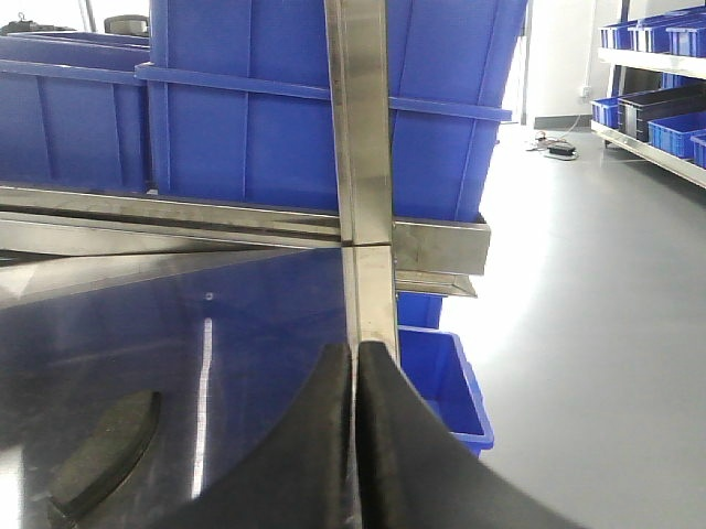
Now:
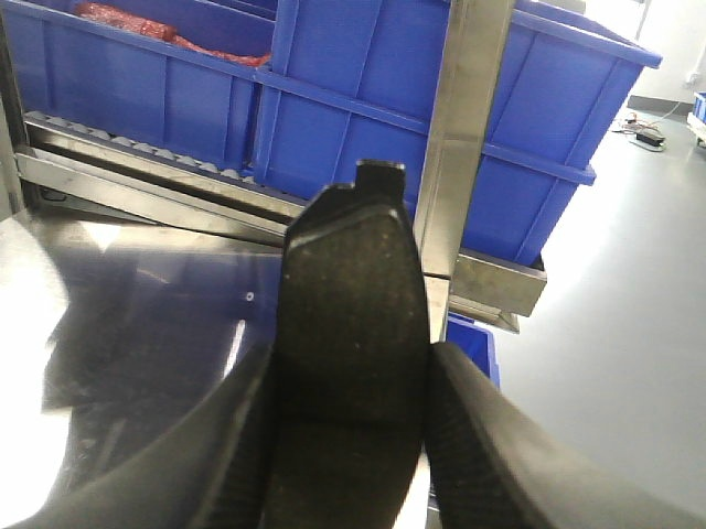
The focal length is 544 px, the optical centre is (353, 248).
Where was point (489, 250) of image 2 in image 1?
[426, 214]
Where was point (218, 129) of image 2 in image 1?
[110, 153]
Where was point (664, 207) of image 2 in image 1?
[592, 205]
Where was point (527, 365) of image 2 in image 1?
[503, 374]
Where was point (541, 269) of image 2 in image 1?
[482, 223]
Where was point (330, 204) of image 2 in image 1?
moved
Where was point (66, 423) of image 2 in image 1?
out of view
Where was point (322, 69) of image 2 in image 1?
[207, 53]
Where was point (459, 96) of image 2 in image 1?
[351, 34]
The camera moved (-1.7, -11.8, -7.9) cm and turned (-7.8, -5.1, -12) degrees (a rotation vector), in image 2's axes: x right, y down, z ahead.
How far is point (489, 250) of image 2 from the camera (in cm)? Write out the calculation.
In image 1: (426, 214)
Lens distortion: small
With the camera's turn undone = (426, 214) rotated by (7.8, 5.1, 12) degrees = (491, 160)
Shift in y = 160 - 250 = -90 px
Pixels from centre = 160 - 248 = -88 px
Depth = (focal length * move down - pixels from centre * move ahead) / shift = (544 * (-11.8) - (-88) * (-7.9)) / (-90) = (-6419.2 - 695.2) / (-90) = -7114.4 / (-90) = 79.0 cm
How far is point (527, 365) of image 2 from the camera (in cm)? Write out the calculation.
In image 1: (503, 374)
Lens distortion: small
With the camera's turn undone = (503, 374) rotated by (7.8, 5.1, 12) degrees = (529, 334)
Shift in y = 334 - 365 = -31 px
Pixels from centre = 334 - 248 = 86 px
Depth = (focal length * move down - pixels from centre * move ahead) / shift = (544 * (-11.8) - 86 * (-7.9)) / (-31) = (-6419.2 - (-679.4)) / (-31) = -5739.8 / (-31) = 185.2 cm
